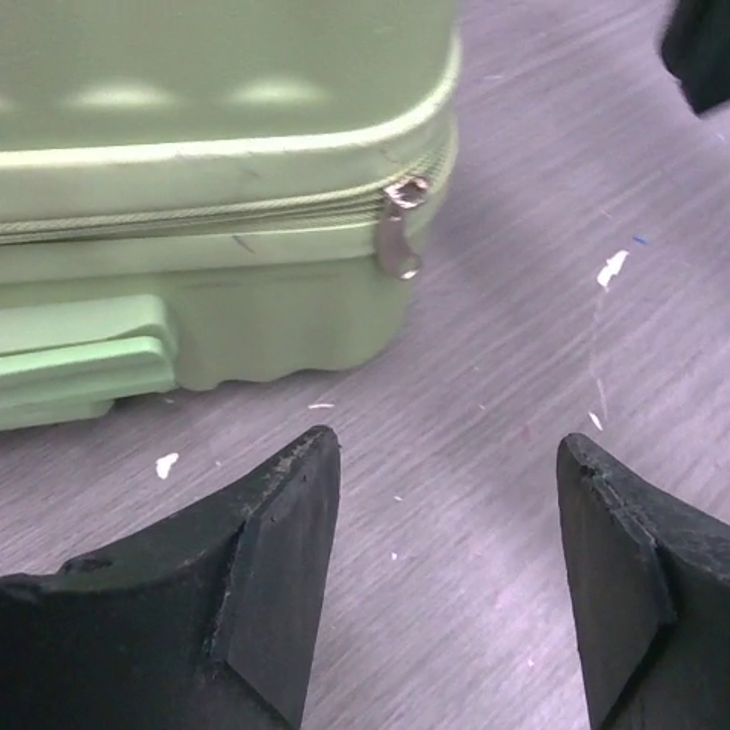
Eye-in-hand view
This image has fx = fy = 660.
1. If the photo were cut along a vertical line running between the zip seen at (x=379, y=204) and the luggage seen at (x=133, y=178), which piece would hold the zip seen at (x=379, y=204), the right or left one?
right
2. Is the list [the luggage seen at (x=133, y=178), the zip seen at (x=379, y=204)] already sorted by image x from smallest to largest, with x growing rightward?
yes
